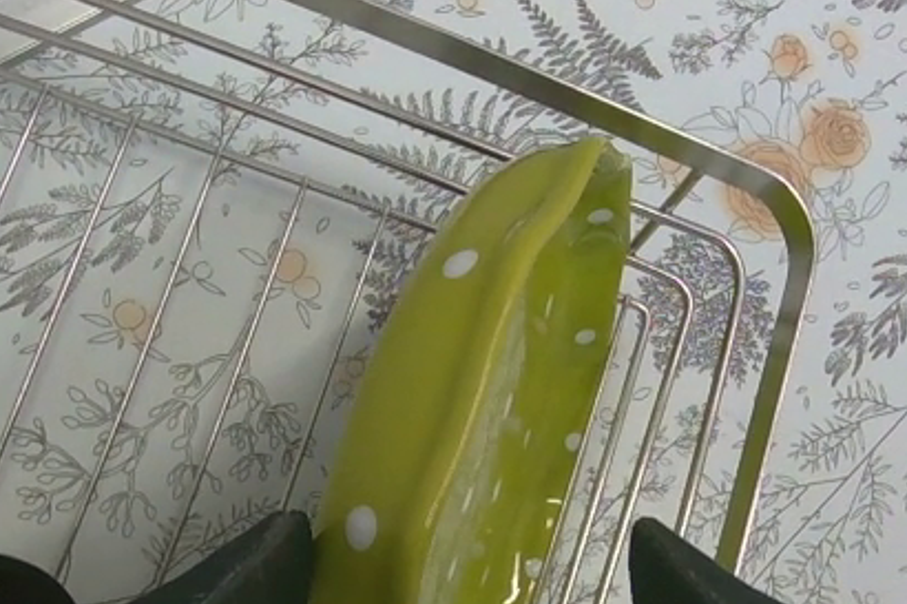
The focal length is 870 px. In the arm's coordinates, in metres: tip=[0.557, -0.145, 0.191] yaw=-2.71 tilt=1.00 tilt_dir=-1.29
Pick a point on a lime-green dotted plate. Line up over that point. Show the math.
Lime-green dotted plate: pixel (472, 410)
Going straight down, the gripper lands at: (463, 533)
Gap right in the image ≈ 0.001 m
Gap up in the image ≈ 0.021 m
Image right, in the arm's axes = (cos(yaw), sin(yaw)) = (cos(-2.71), sin(-2.71)) = (-0.908, -0.418)
Image up, in the arm's axes = (-sin(yaw), cos(yaw)) = (0.418, -0.908)
Move = gap right · image right + gap up · image up = 0.001 · (-0.908, -0.418) + 0.021 · (0.418, -0.908) = (0.008, -0.019) m
Goal = tip + move = (0.557, -0.145) + (0.008, -0.019) = (0.565, -0.164) m
Distance to move = √(0.008² + (-0.019)²) = 0.021 m
Already lined up (within 0.02 m)? 0.021 ≥ 0.02, so no
